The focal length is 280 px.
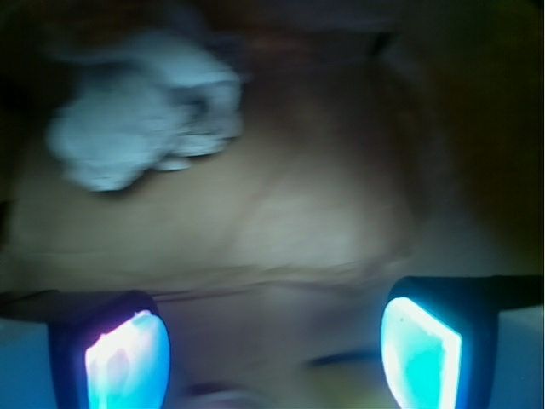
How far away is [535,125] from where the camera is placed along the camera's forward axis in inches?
4.63

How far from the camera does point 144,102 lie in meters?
0.082

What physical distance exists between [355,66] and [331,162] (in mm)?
45

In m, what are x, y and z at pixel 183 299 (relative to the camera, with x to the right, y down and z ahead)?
(-0.028, 0.034, 0.104)

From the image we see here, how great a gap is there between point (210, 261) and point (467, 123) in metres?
0.123

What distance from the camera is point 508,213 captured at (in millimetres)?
113

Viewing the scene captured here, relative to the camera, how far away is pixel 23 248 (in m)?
0.103

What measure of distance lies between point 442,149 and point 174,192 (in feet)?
0.365

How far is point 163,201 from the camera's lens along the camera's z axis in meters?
0.109

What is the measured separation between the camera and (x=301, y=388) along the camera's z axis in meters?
0.101

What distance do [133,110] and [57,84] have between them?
2.31 inches

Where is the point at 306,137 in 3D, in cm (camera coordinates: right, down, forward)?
(1.9, -2.9, 11.4)

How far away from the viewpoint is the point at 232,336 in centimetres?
10.3

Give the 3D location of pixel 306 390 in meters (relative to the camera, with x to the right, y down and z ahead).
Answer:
(0.017, 0.068, 0.101)

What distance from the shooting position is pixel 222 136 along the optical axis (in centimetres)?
10.8

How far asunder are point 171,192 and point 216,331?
2.16 inches

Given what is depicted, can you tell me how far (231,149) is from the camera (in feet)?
0.369

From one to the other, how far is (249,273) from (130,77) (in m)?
0.076
